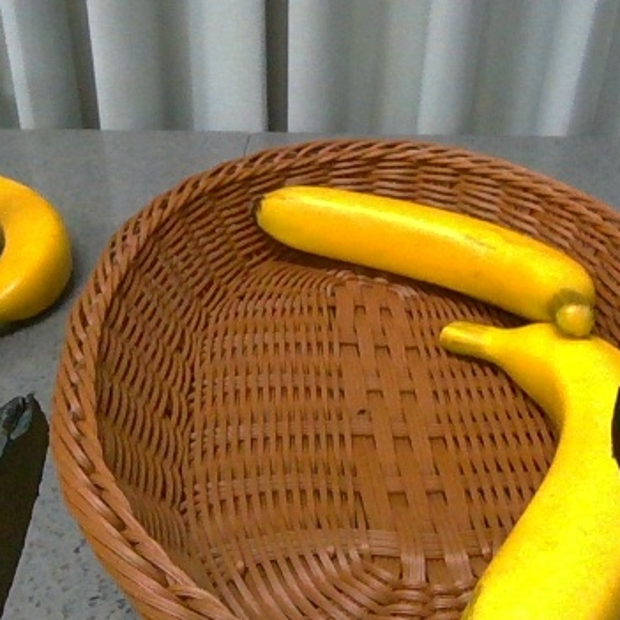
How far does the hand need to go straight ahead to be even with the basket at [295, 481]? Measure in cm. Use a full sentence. Depth-wise, along the approach, the basket at [295, 481] lies in front of the fingers by 11.8 cm.
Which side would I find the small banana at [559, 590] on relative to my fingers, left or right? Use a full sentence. Compared with the jaws, the small banana at [559, 590] is off to the right.
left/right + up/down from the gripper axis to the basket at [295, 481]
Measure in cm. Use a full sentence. To line the gripper up with the basket at [295, 481] in its own frame, it should move 0.9 cm to the right and 14.7 cm down.
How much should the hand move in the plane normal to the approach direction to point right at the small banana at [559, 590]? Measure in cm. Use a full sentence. To center the small banana at [559, 590] on the tool axis, the gripper moves 7.7 cm to the right and 10.9 cm down.
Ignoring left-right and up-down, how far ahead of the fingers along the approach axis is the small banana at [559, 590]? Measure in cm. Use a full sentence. Along the tool axis, the small banana at [559, 590] sits beyond the tool tip by 4.5 cm.
